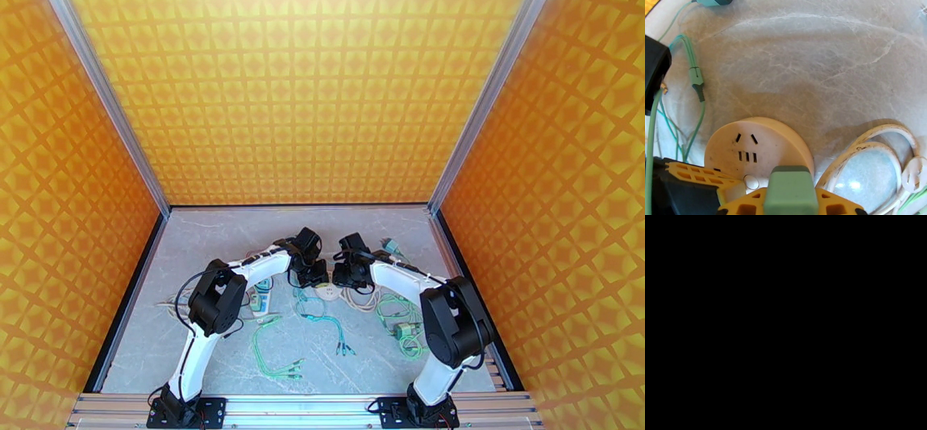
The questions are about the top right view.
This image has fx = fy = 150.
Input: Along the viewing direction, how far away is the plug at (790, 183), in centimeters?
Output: 7
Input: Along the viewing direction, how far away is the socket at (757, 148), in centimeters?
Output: 10
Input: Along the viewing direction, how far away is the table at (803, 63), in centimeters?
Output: 12
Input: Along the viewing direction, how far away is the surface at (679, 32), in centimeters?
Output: 14
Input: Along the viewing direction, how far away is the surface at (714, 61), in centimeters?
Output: 13
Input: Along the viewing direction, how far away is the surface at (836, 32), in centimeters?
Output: 11
